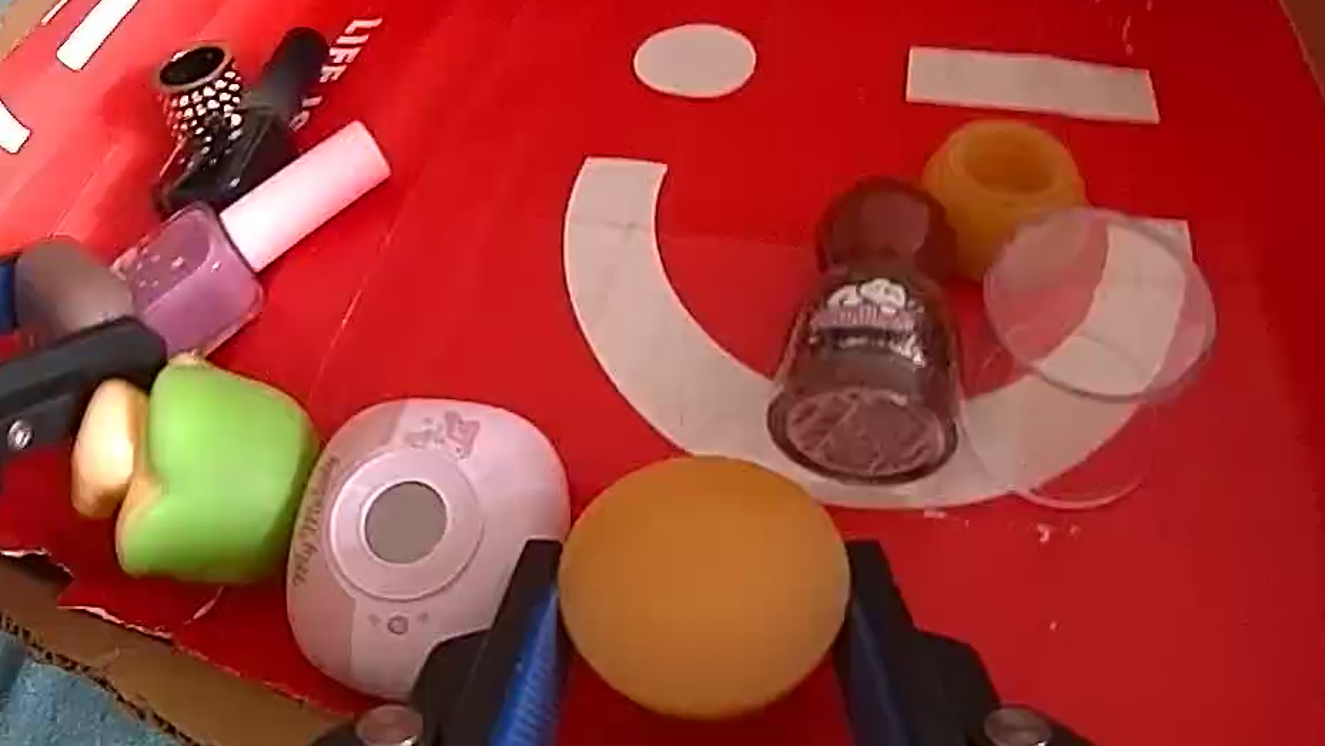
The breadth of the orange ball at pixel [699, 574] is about 4 centimetres.
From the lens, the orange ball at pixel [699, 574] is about 11 centimetres away.
